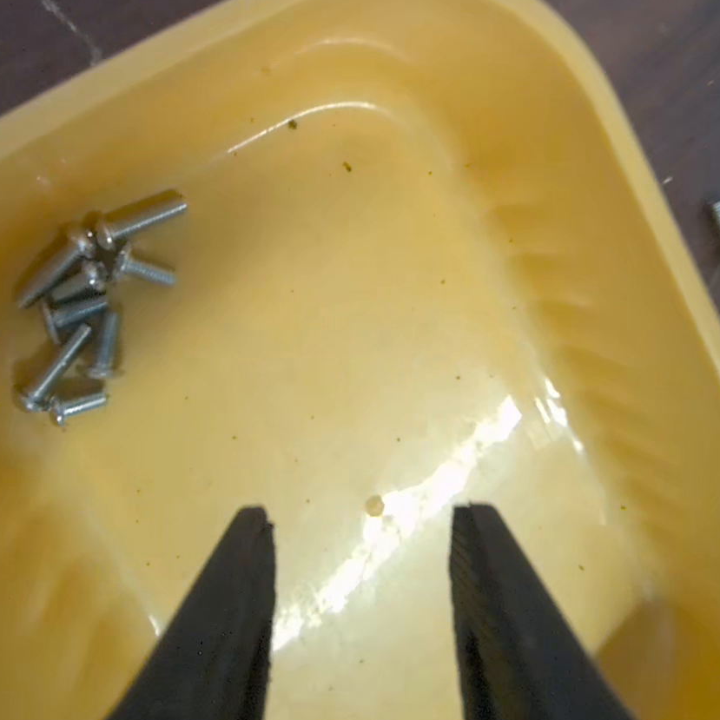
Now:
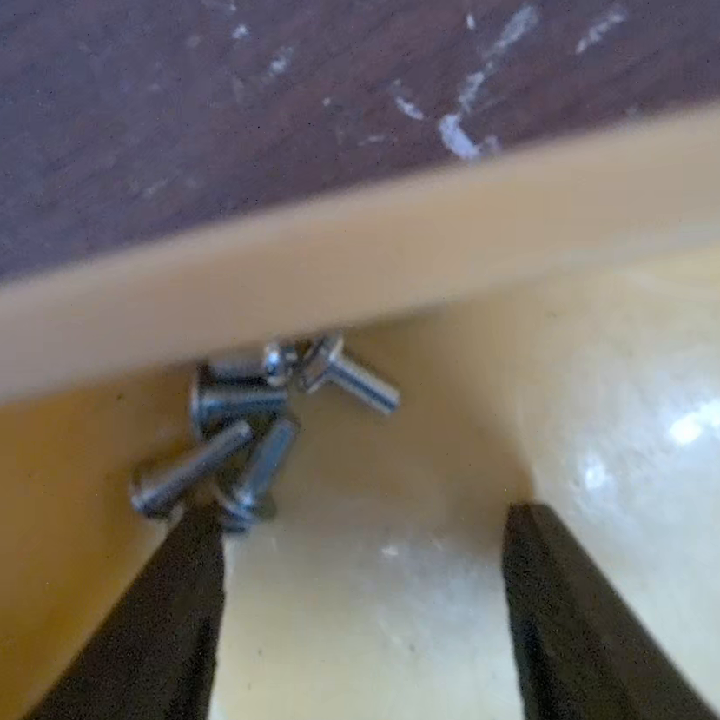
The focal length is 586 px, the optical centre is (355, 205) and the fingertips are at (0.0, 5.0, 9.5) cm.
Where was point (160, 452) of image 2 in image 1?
[40, 365]
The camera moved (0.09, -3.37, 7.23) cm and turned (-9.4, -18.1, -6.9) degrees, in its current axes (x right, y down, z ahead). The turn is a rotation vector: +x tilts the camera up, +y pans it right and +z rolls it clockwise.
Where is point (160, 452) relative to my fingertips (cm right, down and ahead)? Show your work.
In image 1: (40, 365)
Lens distortion: small
Without the rotation = (40, 365) rotated by (9.4, 18.1, 6.9) degrees = (246, 230)
Disparity in y = 230 - 452 = -222 px
Pixels from centre = 230 - 205 = 25 px
Depth = (focal length × move down - pixels from centre × move ahead) / disparity = (586 × (-3.37) - 25 × 7.23) / (-222) = (-1974.82 - 180.75) / (-222) = -2155.57 / (-222) = 9.7 cm
Right of the camera ≈ -3.2 cm
Down from the camera ≈ 3.8 cm
From the fingertips = (right, down, depth) - fingertips = (-3.2, 3.8, 9.7) - (0.0, 5.0, 9.5) = (-3.2, -1.2, 0.2) cm
Would the fingertips close on that exact spot? maybe
